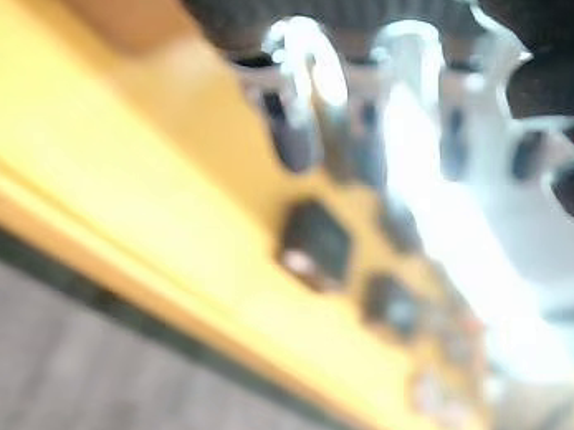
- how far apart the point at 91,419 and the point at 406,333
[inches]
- 19.1 in
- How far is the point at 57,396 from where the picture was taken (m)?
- 0.583 m
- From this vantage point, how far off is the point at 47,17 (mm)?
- 484 mm
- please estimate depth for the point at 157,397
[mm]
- 681 mm
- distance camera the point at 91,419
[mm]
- 605 mm
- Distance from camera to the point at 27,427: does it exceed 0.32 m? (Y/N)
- Y
